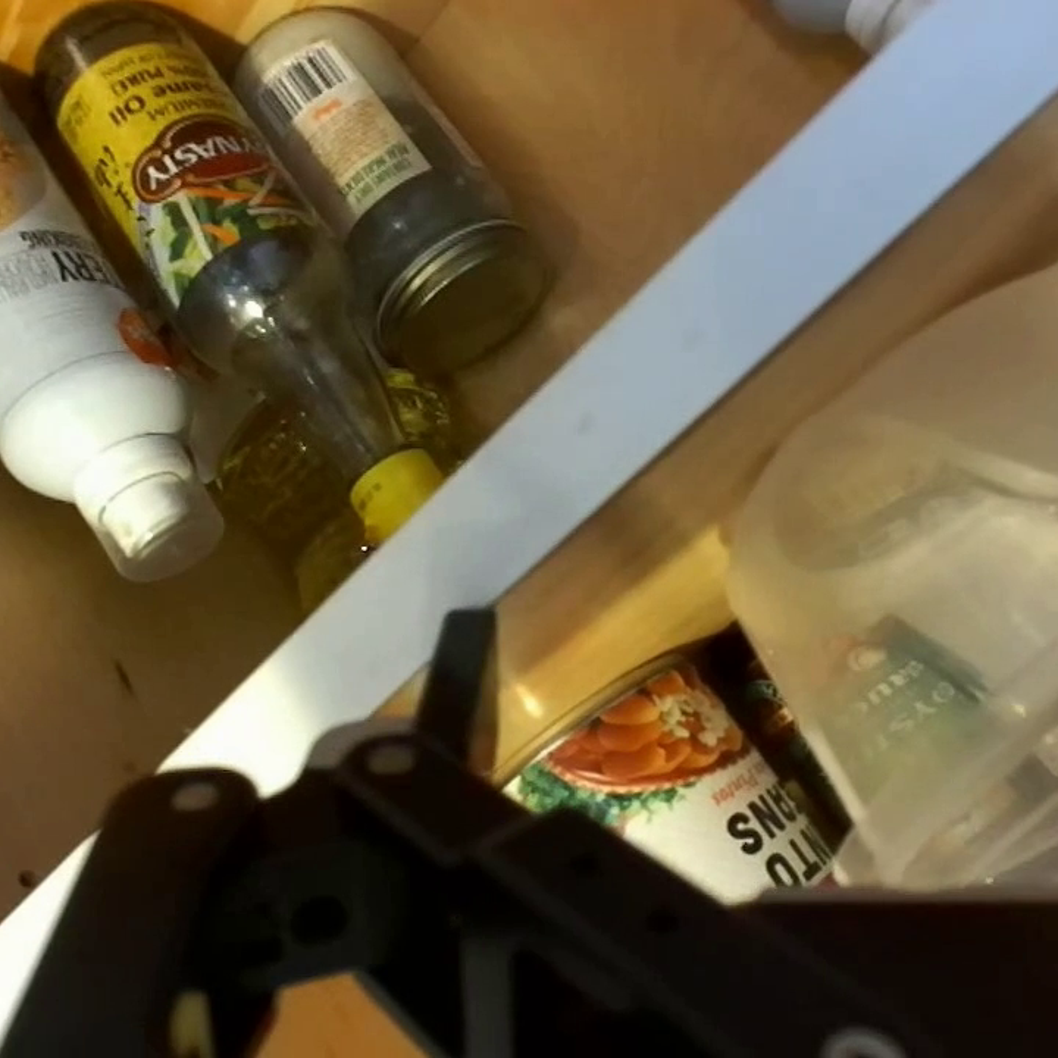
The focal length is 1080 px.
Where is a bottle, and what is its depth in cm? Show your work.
Position in the image: (160, 137)
Edge pixels: (171, 314), (313, 220)
Apparent size = √((313 − 171)² + (314 − 220)²) = 170 px
True size ≈ 5.6 cm
Depth = focal length × true size ÷ apparent size = 1080 × 5.6 ÷ 170 = 35.6 cm
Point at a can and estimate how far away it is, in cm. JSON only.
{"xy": [651, 766], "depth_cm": 27.6}
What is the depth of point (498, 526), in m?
0.153
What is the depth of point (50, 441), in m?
0.312
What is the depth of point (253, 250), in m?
0.352
